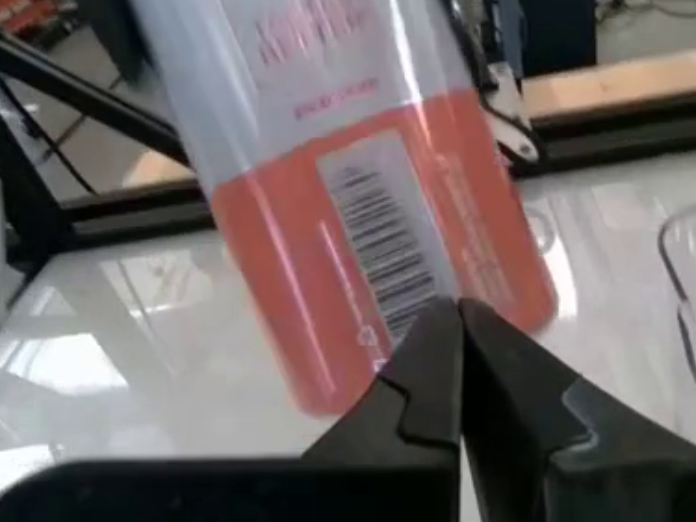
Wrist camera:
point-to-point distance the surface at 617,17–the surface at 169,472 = 307.6 cm
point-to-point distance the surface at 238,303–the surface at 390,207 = 34.7 cm
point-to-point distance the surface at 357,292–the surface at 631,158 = 41.7 cm
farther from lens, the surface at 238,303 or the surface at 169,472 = the surface at 238,303
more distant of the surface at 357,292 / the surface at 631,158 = the surface at 631,158
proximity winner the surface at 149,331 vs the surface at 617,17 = the surface at 149,331
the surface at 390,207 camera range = 12.5 cm
